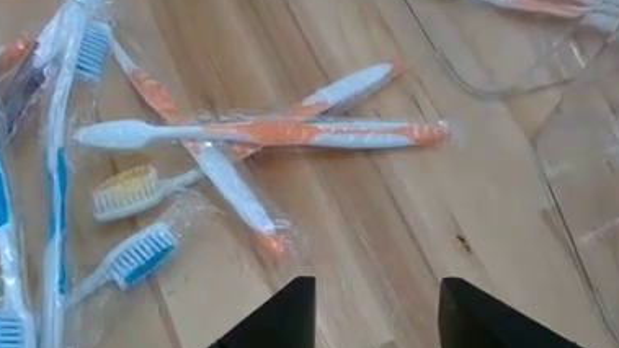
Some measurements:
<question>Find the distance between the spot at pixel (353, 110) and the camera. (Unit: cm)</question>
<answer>29.1</answer>
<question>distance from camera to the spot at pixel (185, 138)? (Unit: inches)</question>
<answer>9.6</answer>
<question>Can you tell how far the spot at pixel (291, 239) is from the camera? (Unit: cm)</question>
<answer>24.8</answer>
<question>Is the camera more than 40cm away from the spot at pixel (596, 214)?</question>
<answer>Nope.</answer>
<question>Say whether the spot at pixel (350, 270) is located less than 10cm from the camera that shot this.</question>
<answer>Nope.</answer>
